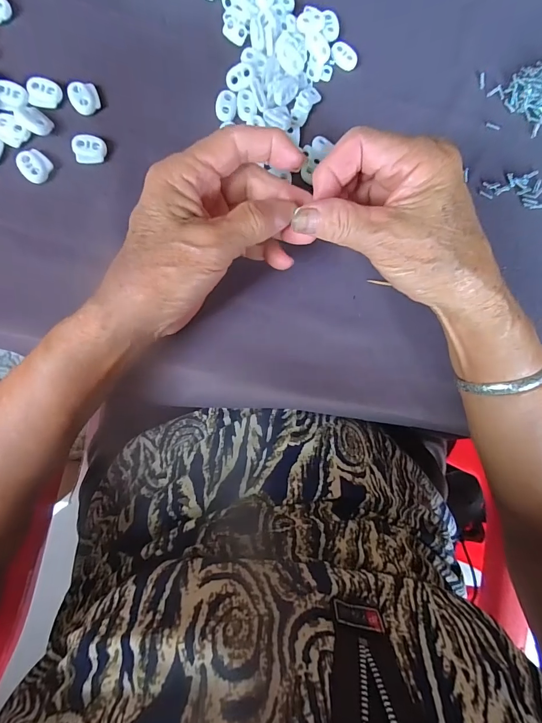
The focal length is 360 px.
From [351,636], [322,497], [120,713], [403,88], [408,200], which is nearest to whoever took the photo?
[120,713]

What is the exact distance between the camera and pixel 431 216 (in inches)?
7.41

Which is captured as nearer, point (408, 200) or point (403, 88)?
point (408, 200)

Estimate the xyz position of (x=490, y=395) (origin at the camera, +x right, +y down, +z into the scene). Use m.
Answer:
(0.145, 0.023, 0.237)

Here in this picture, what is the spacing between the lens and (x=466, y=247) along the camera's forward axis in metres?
0.192

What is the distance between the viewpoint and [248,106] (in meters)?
0.269

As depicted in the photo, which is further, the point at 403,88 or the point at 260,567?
the point at 403,88

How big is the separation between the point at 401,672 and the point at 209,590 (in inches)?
3.69

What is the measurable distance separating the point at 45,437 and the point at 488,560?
1.268 ft

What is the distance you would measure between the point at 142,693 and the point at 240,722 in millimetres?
43

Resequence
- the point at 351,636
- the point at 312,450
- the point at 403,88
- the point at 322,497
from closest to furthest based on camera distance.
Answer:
the point at 351,636, the point at 322,497, the point at 312,450, the point at 403,88

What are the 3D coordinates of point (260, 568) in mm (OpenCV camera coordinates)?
(-6, 107, 186)

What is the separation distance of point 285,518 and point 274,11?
36.5cm

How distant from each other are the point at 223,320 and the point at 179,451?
10.5 centimetres

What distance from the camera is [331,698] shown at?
0.471 ft

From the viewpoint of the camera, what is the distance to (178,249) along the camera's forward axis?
18.1 centimetres

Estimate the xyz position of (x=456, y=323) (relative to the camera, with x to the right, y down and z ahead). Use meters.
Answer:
(0.116, -0.024, 0.223)

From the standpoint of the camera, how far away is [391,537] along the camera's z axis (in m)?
0.231

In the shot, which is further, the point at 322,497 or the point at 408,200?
the point at 322,497

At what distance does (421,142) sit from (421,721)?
26.2 cm

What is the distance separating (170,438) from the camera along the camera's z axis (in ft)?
0.933

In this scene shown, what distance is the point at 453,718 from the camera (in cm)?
14.8

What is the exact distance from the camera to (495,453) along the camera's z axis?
25.3 cm
